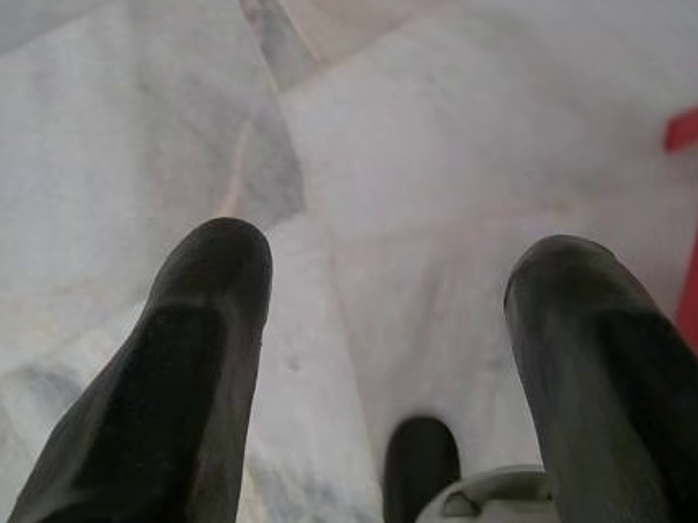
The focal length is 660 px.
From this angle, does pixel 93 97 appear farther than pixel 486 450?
Yes

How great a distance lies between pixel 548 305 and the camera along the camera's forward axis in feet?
0.29

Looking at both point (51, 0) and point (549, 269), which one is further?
point (51, 0)

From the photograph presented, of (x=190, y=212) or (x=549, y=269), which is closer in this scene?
(x=549, y=269)

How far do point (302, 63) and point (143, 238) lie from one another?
0.26m

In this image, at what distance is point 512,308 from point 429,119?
0.63m

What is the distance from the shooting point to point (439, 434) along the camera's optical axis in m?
0.63

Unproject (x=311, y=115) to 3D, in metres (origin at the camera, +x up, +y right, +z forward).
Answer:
(0.157, -0.041, 0.711)

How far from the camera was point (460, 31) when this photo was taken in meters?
0.73

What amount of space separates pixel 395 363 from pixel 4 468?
0.40 metres

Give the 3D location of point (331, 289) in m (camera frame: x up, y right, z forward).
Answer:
(-0.028, -0.018, 0.672)

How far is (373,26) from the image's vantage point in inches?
28.87

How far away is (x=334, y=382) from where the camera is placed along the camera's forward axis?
65.4 centimetres

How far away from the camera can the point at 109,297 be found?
681mm

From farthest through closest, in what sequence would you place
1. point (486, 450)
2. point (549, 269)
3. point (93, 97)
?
point (93, 97), point (486, 450), point (549, 269)

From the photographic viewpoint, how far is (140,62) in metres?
0.73

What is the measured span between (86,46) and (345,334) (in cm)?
44.2

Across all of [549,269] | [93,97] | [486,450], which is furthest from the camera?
[93,97]

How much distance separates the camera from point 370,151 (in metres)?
0.70

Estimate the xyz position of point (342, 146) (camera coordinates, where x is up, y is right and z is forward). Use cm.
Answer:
(12.2, -0.7, 70.3)

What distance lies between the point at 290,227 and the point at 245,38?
0.23 m

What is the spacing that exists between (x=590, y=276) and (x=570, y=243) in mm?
12

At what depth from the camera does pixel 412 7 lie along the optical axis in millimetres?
740
